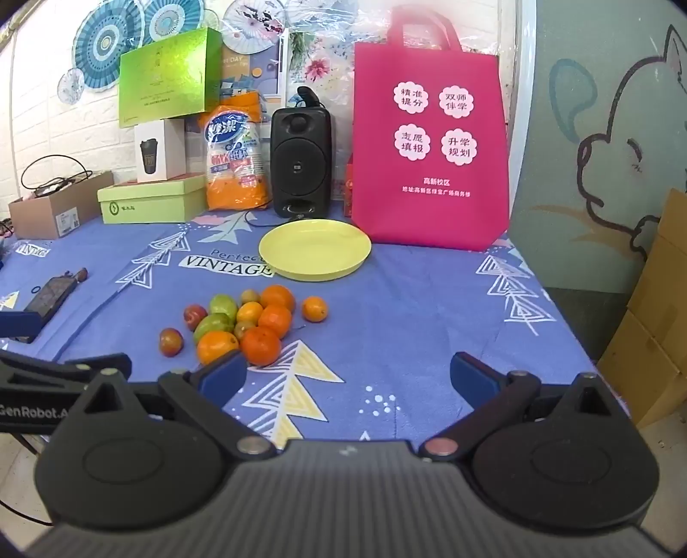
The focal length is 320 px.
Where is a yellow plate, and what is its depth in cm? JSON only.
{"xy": [308, 249], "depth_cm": 55.4}
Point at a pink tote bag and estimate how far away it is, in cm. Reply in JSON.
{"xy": [430, 167], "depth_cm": 55.5}
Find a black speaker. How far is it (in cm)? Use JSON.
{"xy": [301, 130], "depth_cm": 59.0}
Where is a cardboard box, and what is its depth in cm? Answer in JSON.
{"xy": [168, 78], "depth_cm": 55.5}
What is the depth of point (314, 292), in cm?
45.0
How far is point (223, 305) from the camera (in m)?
0.365
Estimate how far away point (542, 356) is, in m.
0.328
